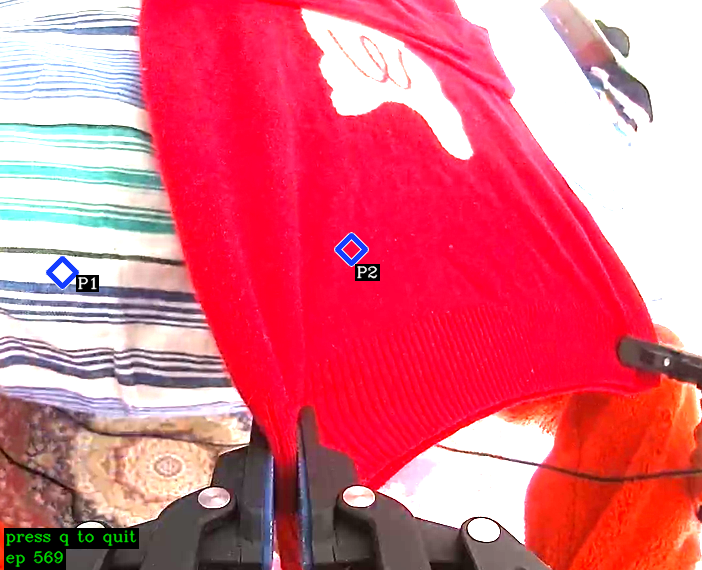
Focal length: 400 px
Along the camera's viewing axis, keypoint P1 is 0.130 m out.
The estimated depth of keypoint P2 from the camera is 0.171 m.
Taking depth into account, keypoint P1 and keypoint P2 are 0.121 m apart.
